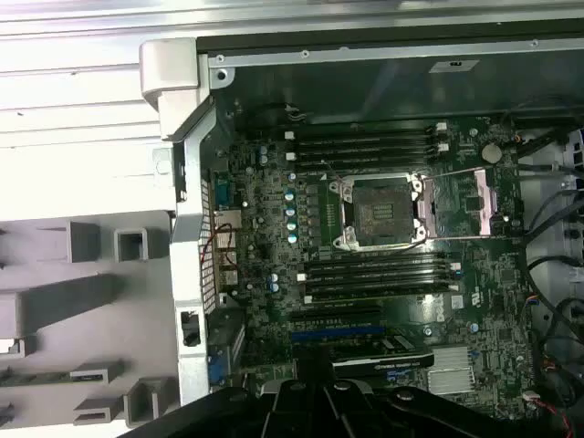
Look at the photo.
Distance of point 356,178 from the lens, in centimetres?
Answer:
approx. 35.9 centimetres
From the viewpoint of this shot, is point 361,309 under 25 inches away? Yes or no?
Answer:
yes
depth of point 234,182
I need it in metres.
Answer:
approx. 0.359 metres
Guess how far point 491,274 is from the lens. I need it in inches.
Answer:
approx. 14.2 inches
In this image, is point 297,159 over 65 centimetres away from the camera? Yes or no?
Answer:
no
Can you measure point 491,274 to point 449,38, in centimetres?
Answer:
approx. 24.3 centimetres
